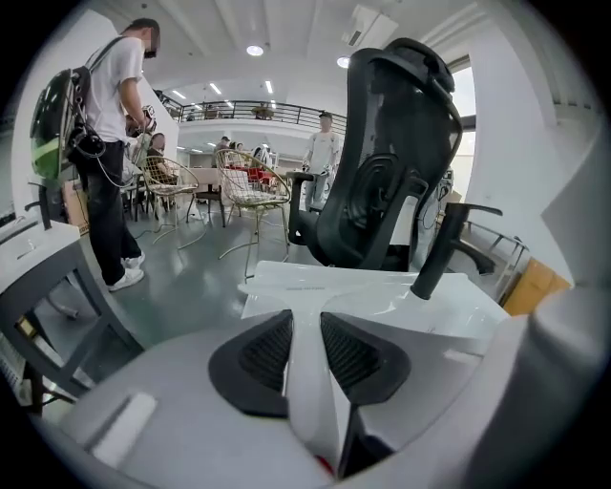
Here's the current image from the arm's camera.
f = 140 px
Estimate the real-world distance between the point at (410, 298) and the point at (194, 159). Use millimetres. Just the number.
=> 6753
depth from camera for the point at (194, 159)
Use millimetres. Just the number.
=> 4198
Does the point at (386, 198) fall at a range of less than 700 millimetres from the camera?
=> Yes
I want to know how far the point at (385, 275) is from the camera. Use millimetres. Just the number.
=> 265
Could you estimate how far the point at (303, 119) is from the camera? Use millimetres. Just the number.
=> 4439
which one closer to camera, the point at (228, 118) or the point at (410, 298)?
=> point at (410, 298)
